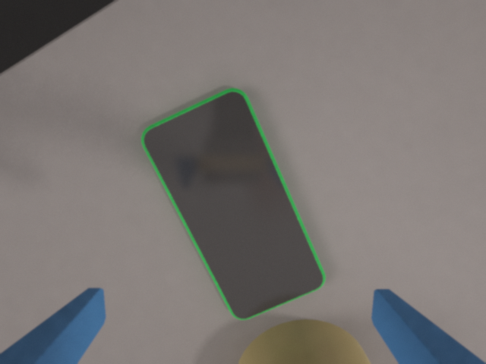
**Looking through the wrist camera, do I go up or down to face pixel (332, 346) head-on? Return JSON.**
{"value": "down"}

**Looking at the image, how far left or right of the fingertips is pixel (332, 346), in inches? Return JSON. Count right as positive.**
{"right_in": 2.3}

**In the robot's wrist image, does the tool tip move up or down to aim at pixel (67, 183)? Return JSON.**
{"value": "up"}

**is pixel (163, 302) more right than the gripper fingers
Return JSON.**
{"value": false}

